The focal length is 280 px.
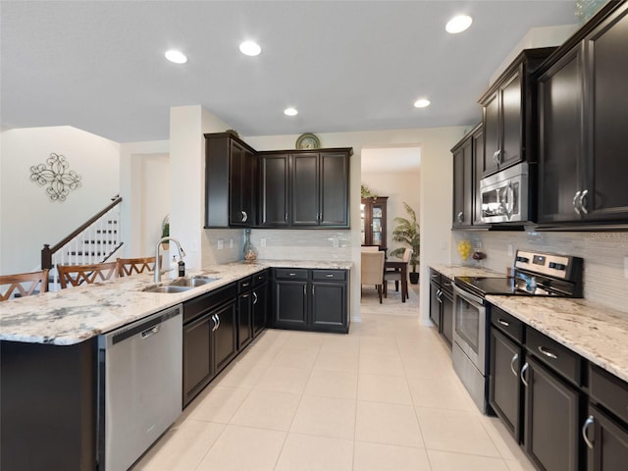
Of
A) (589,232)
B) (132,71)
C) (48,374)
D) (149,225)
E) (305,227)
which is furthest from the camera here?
(149,225)

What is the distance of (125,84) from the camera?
286 centimetres

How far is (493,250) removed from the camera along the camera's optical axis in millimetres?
3383

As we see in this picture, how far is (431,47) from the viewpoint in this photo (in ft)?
7.38

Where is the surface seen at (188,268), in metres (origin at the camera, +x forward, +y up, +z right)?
(3.37, -0.39, -1.48)

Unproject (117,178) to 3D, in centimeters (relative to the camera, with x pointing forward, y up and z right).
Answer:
(629, 127, -435)

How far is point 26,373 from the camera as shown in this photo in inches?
52.0

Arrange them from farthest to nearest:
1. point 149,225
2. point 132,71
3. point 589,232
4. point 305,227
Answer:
point 149,225 > point 305,227 > point 132,71 > point 589,232

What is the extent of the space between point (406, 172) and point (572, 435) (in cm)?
742

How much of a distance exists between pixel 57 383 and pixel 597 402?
2.29 m

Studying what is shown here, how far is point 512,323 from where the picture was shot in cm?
173

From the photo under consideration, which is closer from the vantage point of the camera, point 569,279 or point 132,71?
point 569,279

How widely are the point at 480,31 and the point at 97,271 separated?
381cm

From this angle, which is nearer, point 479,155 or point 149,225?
point 479,155

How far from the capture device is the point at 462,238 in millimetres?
4000

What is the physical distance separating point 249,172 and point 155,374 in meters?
2.80

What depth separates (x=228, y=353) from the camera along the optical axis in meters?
2.68

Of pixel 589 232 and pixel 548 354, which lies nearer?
pixel 548 354

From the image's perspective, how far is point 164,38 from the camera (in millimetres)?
2145

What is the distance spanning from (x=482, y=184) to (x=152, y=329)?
2.83 metres

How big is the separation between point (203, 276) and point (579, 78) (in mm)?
3099

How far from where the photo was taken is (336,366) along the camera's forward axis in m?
2.83

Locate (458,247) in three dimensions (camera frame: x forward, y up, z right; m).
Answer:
(3.93, -0.17, 2.00)
